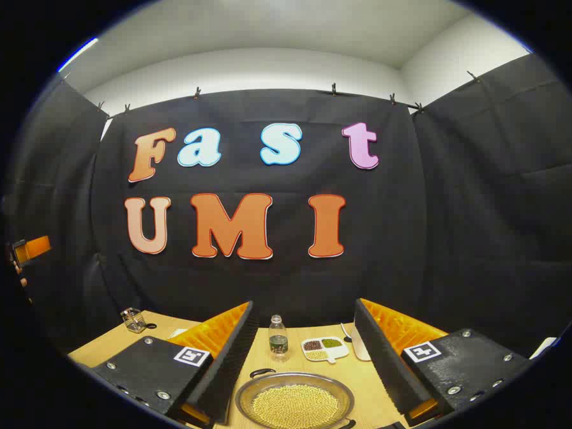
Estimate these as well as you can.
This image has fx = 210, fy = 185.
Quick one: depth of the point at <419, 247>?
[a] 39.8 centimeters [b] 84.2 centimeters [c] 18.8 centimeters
b
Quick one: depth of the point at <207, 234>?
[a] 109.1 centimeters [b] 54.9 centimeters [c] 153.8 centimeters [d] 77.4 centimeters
d
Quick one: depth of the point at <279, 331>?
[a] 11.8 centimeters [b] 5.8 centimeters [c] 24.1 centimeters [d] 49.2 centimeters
d
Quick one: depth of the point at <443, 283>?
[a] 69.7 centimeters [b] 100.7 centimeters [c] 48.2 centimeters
a
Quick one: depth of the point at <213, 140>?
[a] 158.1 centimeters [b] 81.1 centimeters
b
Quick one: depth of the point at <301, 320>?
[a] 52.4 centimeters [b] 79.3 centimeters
b
